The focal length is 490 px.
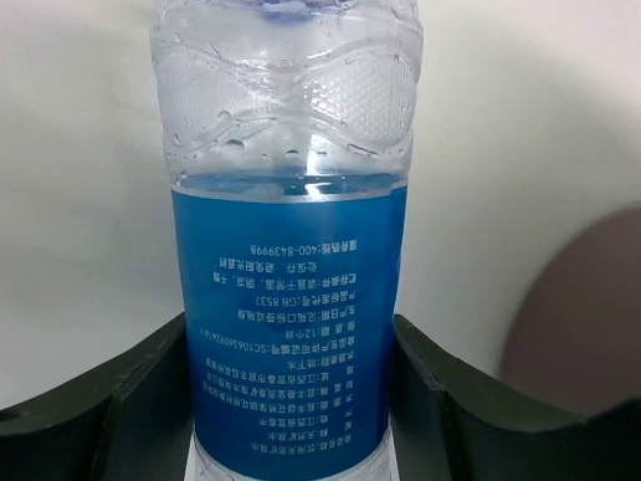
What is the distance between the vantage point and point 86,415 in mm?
71

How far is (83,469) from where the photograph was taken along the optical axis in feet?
0.224

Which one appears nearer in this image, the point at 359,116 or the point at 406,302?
the point at 359,116

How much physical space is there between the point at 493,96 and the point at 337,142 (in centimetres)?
12.8

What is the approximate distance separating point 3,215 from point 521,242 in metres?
0.202

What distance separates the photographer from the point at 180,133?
10.3cm

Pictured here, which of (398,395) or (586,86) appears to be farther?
(586,86)

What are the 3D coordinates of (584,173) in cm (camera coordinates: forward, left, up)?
(22.0, -11.9, 3.0)

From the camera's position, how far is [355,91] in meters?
0.100

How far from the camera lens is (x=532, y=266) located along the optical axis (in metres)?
0.219

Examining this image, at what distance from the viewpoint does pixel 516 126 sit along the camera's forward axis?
0.680 feet

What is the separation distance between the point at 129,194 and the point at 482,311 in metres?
0.153

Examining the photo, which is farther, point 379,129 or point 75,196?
point 75,196

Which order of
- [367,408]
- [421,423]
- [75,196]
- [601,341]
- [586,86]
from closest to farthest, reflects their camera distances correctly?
[421,423] < [367,408] < [75,196] < [601,341] < [586,86]

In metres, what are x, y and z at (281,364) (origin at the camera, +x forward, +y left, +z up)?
(0.103, 0.008, -0.027)

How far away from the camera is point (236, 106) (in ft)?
0.319

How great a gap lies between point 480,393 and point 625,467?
45mm

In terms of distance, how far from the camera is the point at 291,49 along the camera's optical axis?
9.5cm

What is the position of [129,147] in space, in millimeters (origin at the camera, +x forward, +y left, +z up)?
(166, 65, 32)

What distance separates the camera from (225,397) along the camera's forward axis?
0.109 metres

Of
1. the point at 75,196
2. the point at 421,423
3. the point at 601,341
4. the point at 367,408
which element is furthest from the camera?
the point at 601,341

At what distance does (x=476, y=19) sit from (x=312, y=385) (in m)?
0.162

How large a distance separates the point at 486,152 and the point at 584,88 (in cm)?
5.5
